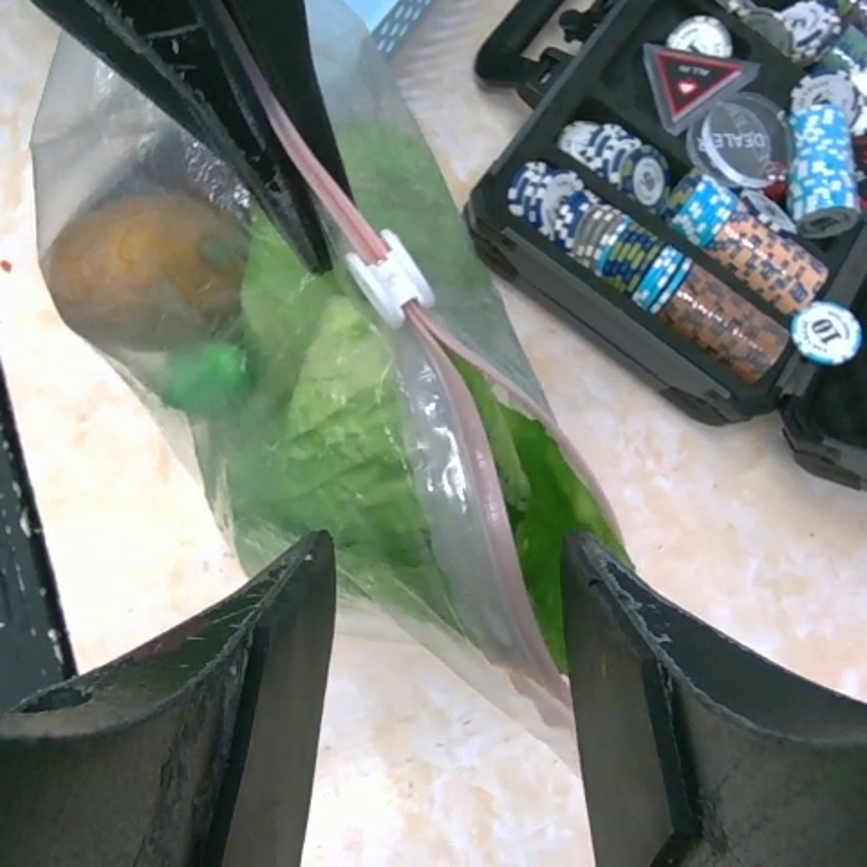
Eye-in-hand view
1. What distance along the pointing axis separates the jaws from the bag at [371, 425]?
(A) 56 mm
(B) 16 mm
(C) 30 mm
B
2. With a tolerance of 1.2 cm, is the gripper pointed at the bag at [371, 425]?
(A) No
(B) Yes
A
